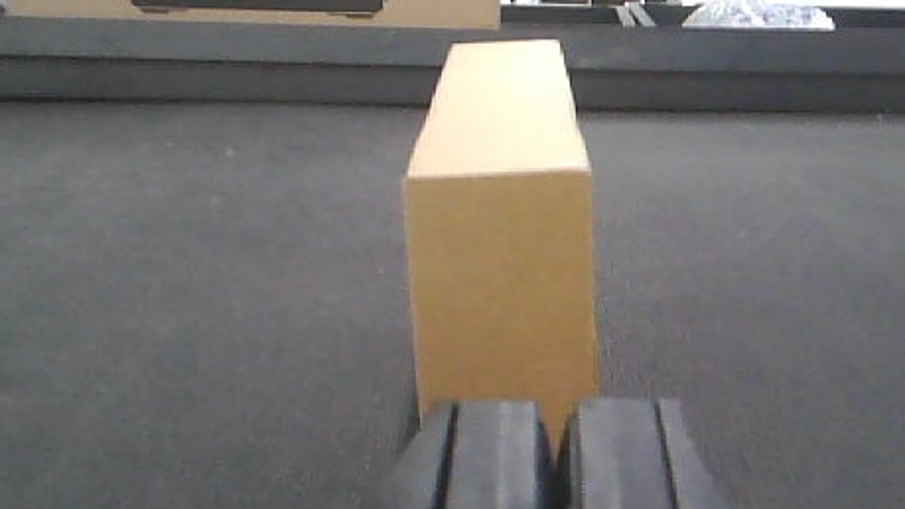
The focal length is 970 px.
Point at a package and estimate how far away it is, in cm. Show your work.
Pixel: (503, 251)
Edge pixels: (406, 243), (591, 238)
Size in the image = √((591 − 406)² + (243 − 238)²) = 185 px
Physical size ≈ 5.2 cm
Distance from the camera = focal length × physical size ÷ size in the image = 970 × 5.2 ÷ 185 = 27.3 cm
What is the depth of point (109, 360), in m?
0.47
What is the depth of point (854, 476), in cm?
39.5
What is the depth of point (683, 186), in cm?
74.7
